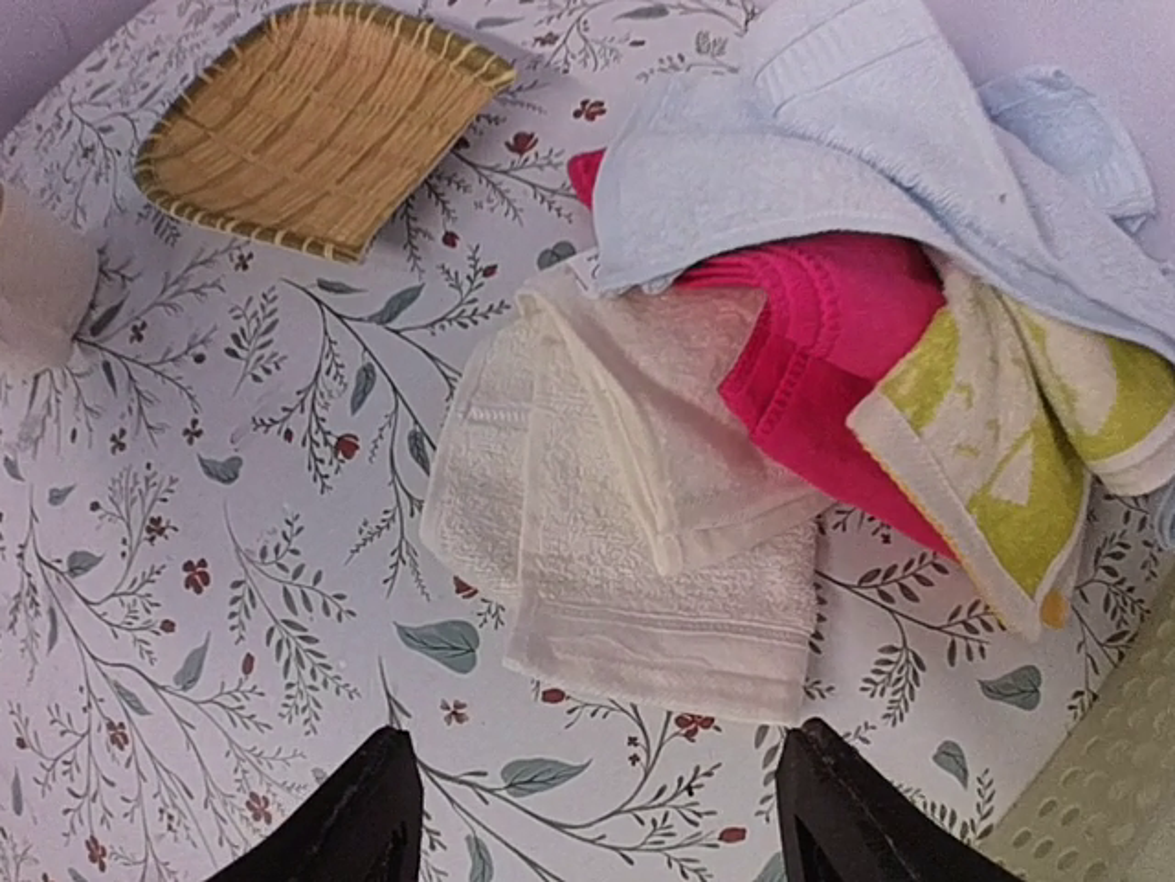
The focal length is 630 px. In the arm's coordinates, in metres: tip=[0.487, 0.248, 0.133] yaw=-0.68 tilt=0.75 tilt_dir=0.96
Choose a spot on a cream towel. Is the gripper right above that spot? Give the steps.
Cream towel: at (650, 359)
Going straight down, the gripper lands at: (619, 692)
Error right in the picture ≈ 0.014 m
Error up in the picture ≈ 0.109 m
Picture right, in the arm's axes = (cos(yaw), sin(yaw)) = (cos(-0.68), sin(-0.68)) = (0.778, -0.629)
Picture up, in the arm's axes = (-sin(yaw), cos(yaw)) = (0.629, 0.778)
Move = error right × picture right + error up × picture up = 0.014 × (0.778, -0.629) + 0.109 × (0.629, 0.778) = (0.079, 0.076) m
Goal = tip + move = (0.487, 0.248) + (0.079, 0.076) = (0.566, 0.324) m
Distance to move = √(0.079² + 0.076²) = 0.110 m
Lined up (within 0.02 m)? 0.110 ≥ 0.02, so no
